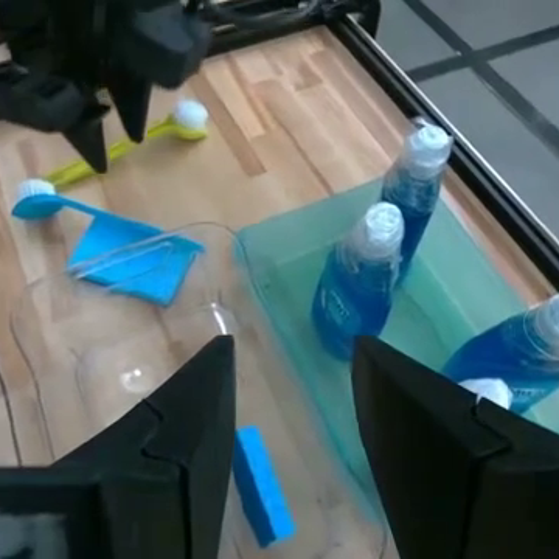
Operator: To grab the green tray at column 454, row 300, do I steer left or right? Tell me briefly.
Robot: Right.
Operator: What tool-frame translation puts the tip on the blue sponge at column 264, row 502 (cm)? Round it. Reply in plain English.
Robot: Looks like 1 centimeter to the left, 16 centimeters down and 12 centimeters forward.
Operator: how far till the fingertips are even with the green tray at column 454, row 300
(Unit: cm) Round it. Tell me briefly.
Robot: Close to 33 centimeters.
